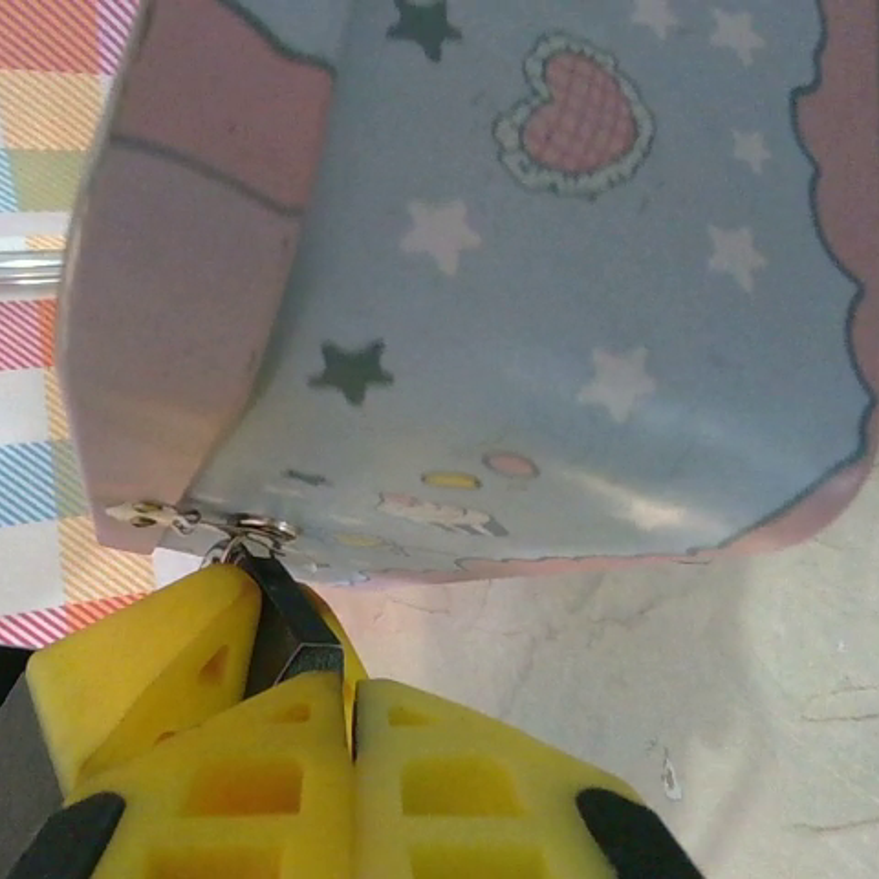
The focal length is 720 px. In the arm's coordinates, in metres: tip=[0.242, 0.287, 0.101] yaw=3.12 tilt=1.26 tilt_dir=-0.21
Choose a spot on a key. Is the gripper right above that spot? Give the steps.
Key: pixel (281, 607)
Going straight down, the gripper lands at: (849, 603)
Gap right in the picture ≈ -0.020 m
Gap up in the picture ≈ 0.006 m
Picture right, in the arm's axes = (cos(yaw), sin(yaw)) = (cos(3.12), sin(3.12)) = (-1.000, 0.022)
Picture up, in the arm's axes = (-sin(yaw), cos(yaw)) = (-0.022, -1.000)
Move = gap right × picture right + gap up × picture up = -0.020 × (-1.000, 0.022) + 0.006 × (-0.022, -1.000) = (0.020, -0.006) m
Target = tip + move = (0.242, 0.287) + (0.020, -0.006) = (0.262, 0.281) m
Distance to move = √(0.020² + (-0.006)²) = 0.021 m
Lined up (within 0.02 m)? 0.021 ≥ 0.02, so no
